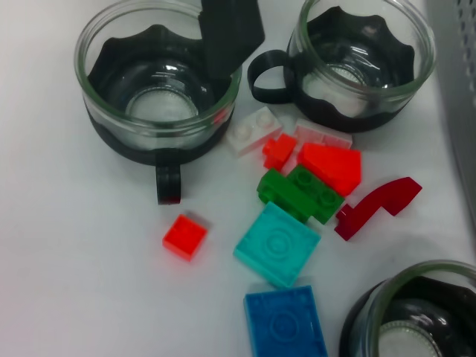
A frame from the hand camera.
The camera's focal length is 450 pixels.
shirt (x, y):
not in this picture
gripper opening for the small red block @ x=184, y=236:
1.6 cm
